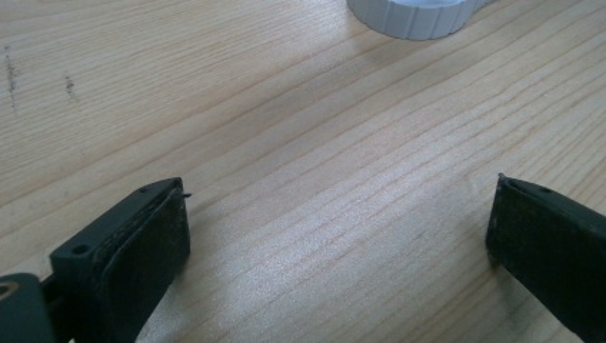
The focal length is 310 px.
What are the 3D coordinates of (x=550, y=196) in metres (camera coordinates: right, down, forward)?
(0.057, 0.006, 0.071)

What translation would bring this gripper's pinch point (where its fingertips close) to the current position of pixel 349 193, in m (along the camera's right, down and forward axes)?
(0.006, 0.000, -0.010)

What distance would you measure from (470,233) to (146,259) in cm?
9.1

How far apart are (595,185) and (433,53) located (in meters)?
0.075

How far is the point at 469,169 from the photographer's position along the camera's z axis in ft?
0.350

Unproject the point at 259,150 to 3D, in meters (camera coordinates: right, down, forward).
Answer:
(-0.016, -0.008, 0.112)

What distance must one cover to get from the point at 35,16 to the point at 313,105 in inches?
5.62

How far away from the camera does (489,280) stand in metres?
0.090

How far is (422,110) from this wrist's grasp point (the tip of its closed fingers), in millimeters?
48

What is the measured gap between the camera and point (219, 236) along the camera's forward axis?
0.320ft

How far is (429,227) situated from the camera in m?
0.098

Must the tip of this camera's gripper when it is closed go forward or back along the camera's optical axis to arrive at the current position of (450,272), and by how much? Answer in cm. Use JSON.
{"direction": "back", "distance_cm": 2.2}

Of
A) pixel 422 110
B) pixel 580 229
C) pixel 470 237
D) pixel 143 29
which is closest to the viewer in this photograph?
pixel 580 229

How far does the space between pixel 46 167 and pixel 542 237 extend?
0.497 feet

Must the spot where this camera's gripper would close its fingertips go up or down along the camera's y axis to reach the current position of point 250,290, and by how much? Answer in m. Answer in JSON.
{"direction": "down", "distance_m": 0.027}

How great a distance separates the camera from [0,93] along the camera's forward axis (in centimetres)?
12.6

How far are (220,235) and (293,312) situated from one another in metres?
0.032

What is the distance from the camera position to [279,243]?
0.096m

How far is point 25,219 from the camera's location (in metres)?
0.101

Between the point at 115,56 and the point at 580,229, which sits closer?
the point at 580,229

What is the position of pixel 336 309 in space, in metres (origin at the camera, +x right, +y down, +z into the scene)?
(0.009, 0.039, 0.088)

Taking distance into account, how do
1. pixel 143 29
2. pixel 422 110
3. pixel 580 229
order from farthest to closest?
1. pixel 143 29
2. pixel 422 110
3. pixel 580 229

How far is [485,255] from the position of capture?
9.3cm

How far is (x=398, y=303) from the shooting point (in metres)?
0.088

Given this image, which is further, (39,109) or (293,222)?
(39,109)

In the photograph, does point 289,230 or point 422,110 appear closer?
point 289,230

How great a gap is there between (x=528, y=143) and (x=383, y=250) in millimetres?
68
